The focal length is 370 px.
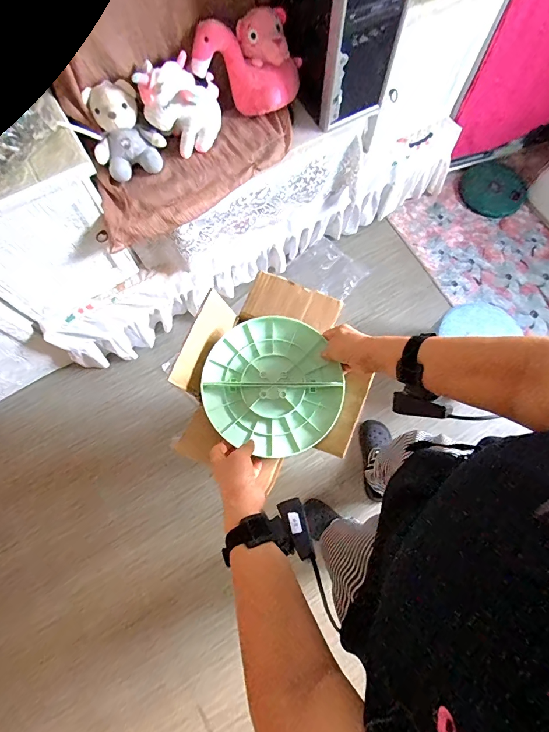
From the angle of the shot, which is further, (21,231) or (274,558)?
(21,231)

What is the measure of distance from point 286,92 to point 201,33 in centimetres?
22.9

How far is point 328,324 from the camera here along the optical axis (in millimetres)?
673

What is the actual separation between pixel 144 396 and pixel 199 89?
1.021 meters

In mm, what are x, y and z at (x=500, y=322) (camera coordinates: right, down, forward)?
(747, -143, 1223)

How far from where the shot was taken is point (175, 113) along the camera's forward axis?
0.877m

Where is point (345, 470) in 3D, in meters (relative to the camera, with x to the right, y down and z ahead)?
(0.247, 0.360, 1.284)

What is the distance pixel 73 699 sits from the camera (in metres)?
1.150

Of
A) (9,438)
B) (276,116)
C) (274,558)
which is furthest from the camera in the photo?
(9,438)

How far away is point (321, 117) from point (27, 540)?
65.78 inches

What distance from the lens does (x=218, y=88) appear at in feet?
3.107

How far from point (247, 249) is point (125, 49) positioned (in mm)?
619

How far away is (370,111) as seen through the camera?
1.053 m

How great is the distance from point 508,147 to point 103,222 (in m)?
2.013

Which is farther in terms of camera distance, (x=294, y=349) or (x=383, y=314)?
(x=383, y=314)

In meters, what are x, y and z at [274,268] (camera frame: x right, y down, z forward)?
(0.001, -0.387, 1.470)

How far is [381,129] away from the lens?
1.220 m

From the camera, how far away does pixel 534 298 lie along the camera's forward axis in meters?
1.539

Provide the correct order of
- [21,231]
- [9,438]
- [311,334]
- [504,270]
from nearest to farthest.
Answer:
[311,334], [21,231], [9,438], [504,270]

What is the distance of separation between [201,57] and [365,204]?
0.808 meters

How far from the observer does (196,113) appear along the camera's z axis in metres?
0.894

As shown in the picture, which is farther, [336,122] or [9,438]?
[9,438]

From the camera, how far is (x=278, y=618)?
1.127ft
